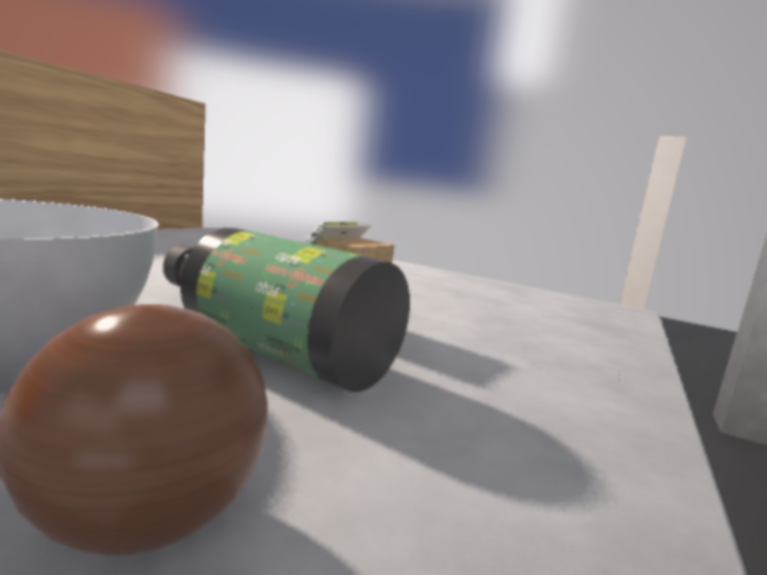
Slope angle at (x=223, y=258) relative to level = 50°
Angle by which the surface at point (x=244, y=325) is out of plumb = 16°
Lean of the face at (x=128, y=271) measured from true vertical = 11°
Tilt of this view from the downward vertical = 77°
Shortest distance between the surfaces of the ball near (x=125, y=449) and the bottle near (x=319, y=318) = 57 millimeters
